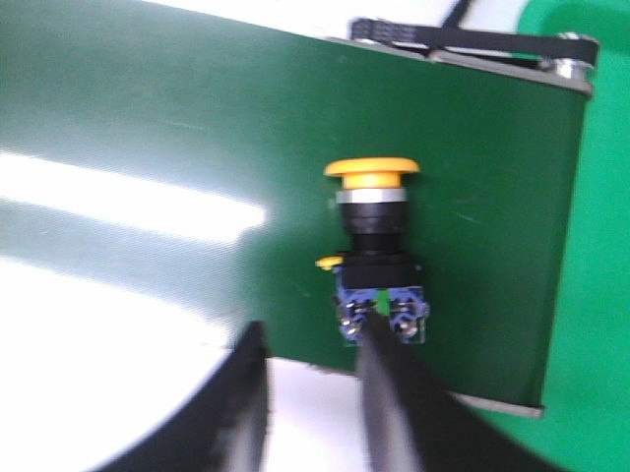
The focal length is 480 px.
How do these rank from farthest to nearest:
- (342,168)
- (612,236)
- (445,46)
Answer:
1. (612,236)
2. (445,46)
3. (342,168)

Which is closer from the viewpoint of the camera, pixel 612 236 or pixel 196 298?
pixel 196 298

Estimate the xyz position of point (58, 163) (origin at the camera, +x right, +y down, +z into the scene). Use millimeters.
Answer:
(-109, -26, 211)

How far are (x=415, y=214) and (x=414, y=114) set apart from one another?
1.81 inches

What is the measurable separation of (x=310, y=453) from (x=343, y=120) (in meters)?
0.190

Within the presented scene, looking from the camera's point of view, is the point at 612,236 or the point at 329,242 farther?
the point at 612,236

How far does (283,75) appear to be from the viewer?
0.219m

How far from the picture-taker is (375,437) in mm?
116

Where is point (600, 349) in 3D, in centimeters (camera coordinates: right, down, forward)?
(17.1, 7.4, 29.0)

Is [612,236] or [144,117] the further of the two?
[612,236]

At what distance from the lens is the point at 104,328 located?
8.30 inches

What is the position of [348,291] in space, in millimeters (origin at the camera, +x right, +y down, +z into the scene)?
(16, 28, 206)

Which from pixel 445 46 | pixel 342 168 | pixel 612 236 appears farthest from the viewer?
pixel 612 236

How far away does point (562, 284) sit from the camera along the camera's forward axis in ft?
0.951

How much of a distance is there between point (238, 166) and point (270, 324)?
0.072 metres

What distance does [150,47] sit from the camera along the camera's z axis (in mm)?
215

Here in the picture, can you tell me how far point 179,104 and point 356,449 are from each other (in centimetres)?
21.4

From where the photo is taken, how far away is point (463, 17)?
0.287 meters

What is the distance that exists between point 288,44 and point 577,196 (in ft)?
0.642

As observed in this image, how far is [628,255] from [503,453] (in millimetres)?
284

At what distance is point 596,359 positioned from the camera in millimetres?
289

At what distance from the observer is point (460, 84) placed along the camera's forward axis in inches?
8.80

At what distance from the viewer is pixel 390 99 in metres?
0.221
